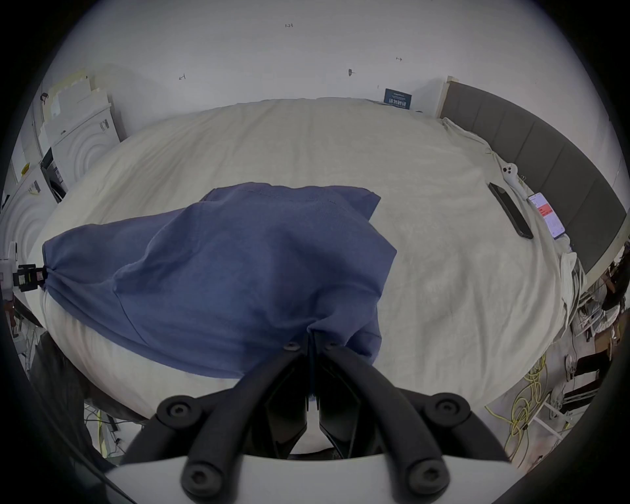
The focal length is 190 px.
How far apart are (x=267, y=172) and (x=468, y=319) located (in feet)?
0.99

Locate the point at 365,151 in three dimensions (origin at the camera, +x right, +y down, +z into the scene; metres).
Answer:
(0.092, -0.187, 0.304)

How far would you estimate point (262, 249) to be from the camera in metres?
0.14

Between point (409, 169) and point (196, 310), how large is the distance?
1.180ft

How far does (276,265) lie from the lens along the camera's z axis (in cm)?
14.1

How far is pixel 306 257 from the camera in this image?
14.3 cm

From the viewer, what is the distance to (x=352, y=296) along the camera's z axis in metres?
0.13

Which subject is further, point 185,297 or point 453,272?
point 453,272

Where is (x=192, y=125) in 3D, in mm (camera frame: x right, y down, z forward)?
(-422, -437, 451)

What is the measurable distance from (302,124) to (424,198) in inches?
13.02

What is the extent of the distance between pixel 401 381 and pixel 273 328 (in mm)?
106

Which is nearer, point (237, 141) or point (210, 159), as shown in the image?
point (210, 159)

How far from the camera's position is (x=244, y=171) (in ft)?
0.81

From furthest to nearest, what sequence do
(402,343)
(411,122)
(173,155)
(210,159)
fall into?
(411,122)
(173,155)
(210,159)
(402,343)

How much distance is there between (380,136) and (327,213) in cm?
34.9

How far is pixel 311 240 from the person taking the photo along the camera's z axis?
0.14 m

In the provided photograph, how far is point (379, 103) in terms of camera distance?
797mm

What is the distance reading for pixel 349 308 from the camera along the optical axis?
0.12 m

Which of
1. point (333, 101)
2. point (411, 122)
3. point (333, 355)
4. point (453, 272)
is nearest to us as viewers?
point (333, 355)

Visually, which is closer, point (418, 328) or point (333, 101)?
point (418, 328)

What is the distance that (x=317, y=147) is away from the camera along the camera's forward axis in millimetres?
300

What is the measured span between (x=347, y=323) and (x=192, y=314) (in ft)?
0.40

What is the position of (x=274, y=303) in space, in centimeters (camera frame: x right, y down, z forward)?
(-3.0, 3.7, 13.2)
